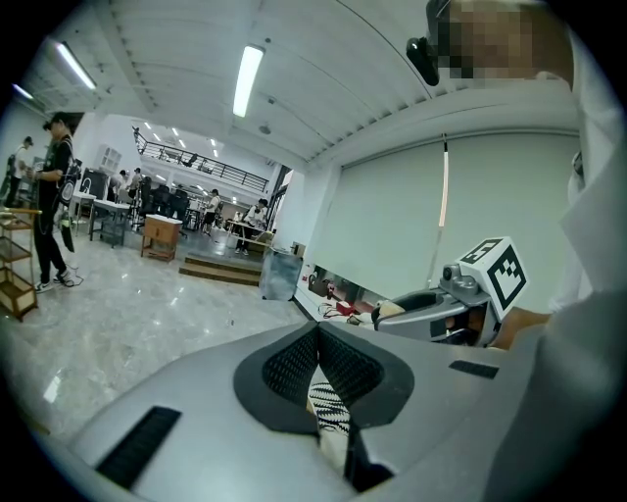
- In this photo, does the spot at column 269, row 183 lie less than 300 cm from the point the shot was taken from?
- no
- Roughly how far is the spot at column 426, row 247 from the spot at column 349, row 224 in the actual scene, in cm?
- 108.4 cm
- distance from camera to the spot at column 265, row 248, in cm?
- 371.1 cm
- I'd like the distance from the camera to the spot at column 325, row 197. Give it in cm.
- 242.5 cm
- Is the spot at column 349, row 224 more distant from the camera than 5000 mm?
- no
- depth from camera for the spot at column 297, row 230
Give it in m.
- 2.912 m
